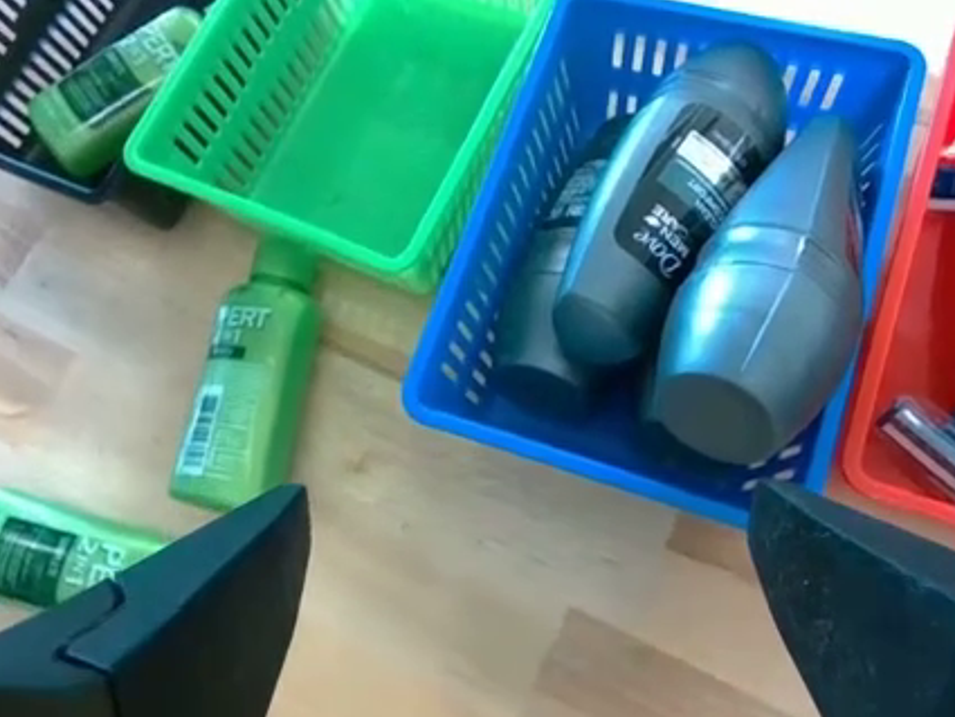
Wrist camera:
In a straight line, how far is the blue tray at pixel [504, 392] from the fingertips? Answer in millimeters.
124
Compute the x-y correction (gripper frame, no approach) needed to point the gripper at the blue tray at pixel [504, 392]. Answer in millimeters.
left by 3, then down by 22
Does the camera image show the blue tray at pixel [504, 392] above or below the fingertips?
above
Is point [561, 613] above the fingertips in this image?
no
